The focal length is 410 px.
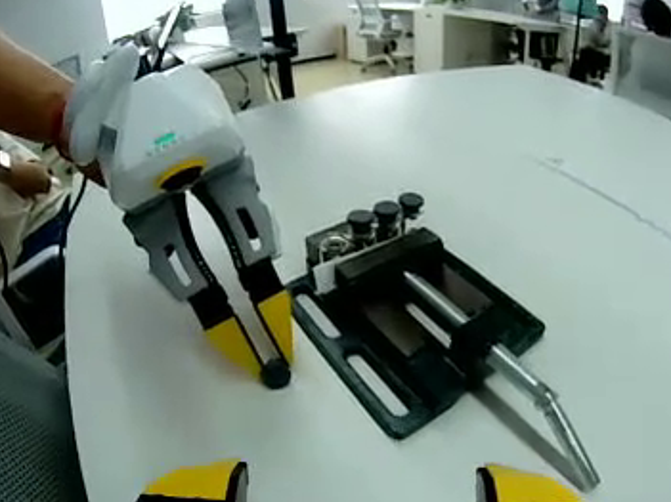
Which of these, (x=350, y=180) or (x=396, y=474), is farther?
(x=350, y=180)

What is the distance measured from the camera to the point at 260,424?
0.221 metres

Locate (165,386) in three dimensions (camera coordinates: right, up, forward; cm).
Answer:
(-11.6, -9.0, 24.6)

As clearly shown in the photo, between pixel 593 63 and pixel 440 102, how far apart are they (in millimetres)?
3774

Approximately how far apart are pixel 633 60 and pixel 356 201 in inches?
75.95

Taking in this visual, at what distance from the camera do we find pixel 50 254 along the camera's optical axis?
0.737 metres

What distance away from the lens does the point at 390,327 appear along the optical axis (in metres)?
0.242

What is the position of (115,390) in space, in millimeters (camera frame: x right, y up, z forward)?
(-156, -96, 244)

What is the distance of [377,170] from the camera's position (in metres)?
0.471

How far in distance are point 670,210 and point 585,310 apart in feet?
0.864

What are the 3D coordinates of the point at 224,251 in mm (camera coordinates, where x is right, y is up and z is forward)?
(-102, 1, 365)

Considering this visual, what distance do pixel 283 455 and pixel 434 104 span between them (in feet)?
2.120

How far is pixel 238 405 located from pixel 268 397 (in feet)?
0.066

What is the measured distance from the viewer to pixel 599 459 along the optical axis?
0.176 meters

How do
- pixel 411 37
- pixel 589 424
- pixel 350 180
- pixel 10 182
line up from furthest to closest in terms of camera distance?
1. pixel 411 37
2. pixel 10 182
3. pixel 350 180
4. pixel 589 424

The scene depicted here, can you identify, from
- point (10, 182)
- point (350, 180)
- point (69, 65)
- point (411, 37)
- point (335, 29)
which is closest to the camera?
point (350, 180)

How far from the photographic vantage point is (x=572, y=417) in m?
0.202

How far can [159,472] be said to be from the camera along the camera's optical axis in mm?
196

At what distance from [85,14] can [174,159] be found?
4.437 metres

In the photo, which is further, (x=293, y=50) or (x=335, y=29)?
(x=335, y=29)

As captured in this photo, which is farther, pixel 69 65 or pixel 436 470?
pixel 69 65

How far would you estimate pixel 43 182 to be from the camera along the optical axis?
817 mm

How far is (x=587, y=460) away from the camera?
0.168 metres
